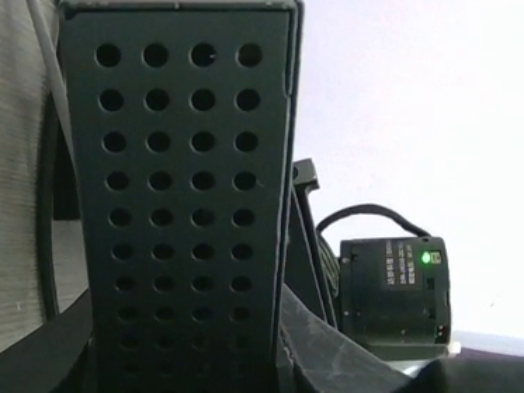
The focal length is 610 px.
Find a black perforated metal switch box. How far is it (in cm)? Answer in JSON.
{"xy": [183, 10], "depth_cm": 6.7}
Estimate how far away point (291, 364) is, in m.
0.082
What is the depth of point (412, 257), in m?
0.306
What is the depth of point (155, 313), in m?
0.084
